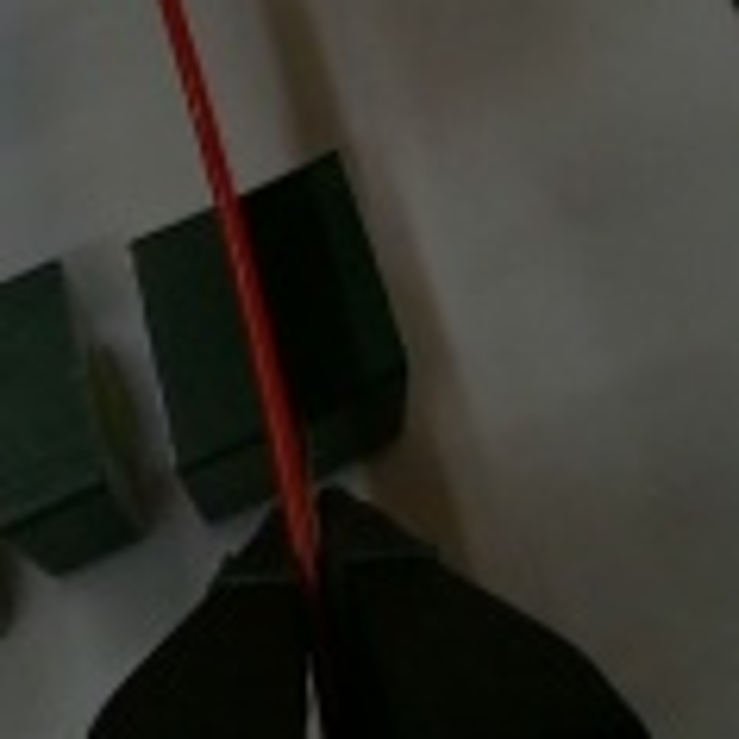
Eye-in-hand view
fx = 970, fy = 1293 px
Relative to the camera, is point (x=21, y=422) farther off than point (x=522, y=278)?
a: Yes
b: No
b
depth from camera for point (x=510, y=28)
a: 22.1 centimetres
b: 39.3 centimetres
a
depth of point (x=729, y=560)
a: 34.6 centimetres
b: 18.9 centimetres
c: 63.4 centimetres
b
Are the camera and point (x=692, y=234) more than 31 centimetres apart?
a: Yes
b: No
b
